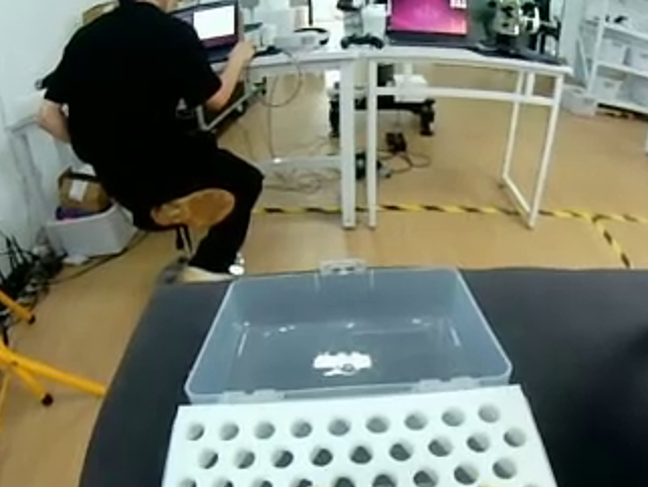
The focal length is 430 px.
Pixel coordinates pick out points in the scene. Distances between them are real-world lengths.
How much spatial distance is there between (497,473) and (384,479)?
0.039 meters

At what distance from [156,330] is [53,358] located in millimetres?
1442

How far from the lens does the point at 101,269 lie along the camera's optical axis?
5.822 feet

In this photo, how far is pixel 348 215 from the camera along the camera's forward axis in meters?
1.785

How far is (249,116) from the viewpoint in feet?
11.286

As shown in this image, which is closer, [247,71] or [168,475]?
[168,475]

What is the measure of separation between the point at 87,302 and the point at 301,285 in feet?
5.526

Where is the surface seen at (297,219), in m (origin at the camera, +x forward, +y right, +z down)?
(1.922, -0.118, -0.110)

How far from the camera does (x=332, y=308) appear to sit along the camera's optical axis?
24.0cm

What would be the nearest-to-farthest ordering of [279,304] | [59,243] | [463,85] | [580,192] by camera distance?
[279,304]
[59,243]
[580,192]
[463,85]

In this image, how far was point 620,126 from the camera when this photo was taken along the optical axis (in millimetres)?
3194

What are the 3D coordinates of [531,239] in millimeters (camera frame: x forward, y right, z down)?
(1677, 873, -42)

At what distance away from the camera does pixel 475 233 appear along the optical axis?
173.0cm

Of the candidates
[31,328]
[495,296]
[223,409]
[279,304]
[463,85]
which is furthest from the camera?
[463,85]

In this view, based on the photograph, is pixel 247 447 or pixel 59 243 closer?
pixel 247 447

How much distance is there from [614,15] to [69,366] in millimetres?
4980

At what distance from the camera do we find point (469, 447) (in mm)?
129

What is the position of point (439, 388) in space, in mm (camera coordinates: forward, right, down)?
(144, 41, 52)

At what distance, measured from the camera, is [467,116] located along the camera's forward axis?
3.123m

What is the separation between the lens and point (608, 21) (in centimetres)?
317.2

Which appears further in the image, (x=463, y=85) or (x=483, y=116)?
(x=463, y=85)

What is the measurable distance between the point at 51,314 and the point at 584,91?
4.459 m

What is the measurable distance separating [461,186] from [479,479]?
6.961 feet
